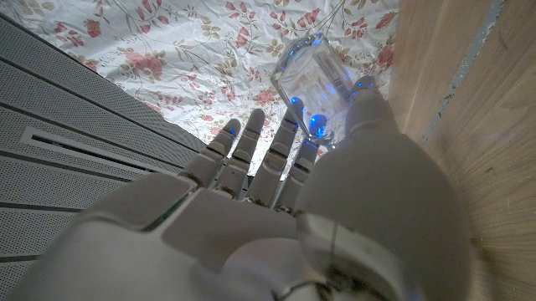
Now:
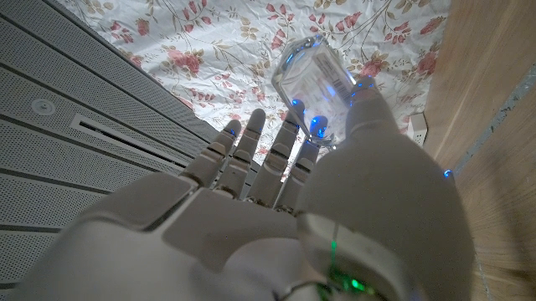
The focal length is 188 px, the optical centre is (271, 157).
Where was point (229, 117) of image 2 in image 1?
[201, 119]
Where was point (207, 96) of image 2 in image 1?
[174, 99]
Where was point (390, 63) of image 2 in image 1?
[352, 57]
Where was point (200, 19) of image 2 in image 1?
[157, 19]
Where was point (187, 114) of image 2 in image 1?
[156, 118]
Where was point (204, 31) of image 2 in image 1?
[163, 31]
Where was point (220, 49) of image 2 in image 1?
[183, 50]
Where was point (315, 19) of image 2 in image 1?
[276, 17]
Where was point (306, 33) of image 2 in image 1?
[269, 31]
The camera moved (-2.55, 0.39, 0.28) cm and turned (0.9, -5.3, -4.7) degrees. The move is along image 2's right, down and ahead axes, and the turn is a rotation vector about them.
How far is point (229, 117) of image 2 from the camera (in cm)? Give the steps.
In image 1: (201, 119)
Lens distortion: small
With the camera's turn undone = (201, 119) rotated by (-0.9, 5.3, 4.7) degrees = (223, 118)
Disparity in x = 223 - 229 = -6 px, too small to triangulate
Estimated depth ~ 76.8 cm
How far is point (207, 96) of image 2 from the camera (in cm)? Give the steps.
In image 1: (174, 99)
Lens distortion: small
With the camera's turn undone = (174, 99) rotated by (-0.9, 5.3, 4.7) degrees = (200, 98)
Disparity in x = 200 - 207 = -7 px, too small to triangulate
Estimated depth ~ 66.8 cm
